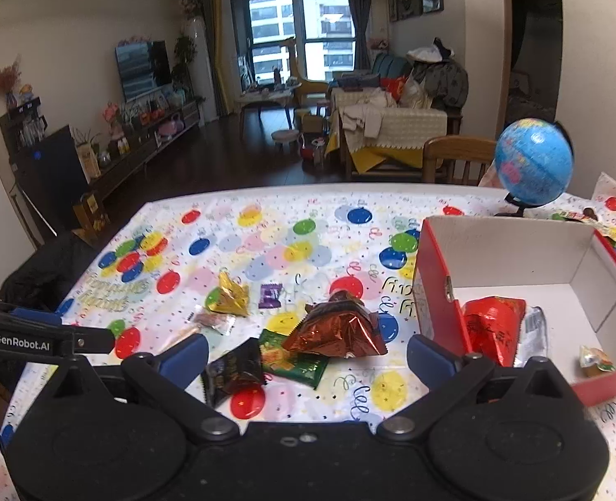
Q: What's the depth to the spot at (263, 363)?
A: The depth is 1.0 feet.
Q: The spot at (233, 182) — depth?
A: The spot at (233, 182) sits about 8.1 feet away.
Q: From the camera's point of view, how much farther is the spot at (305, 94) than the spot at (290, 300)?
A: By about 12.7 feet.
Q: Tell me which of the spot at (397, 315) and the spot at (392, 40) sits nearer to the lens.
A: Looks like the spot at (397, 315).
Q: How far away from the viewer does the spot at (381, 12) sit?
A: I'd estimate 11.2 feet.
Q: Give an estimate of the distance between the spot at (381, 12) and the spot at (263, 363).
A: About 16.1 feet.
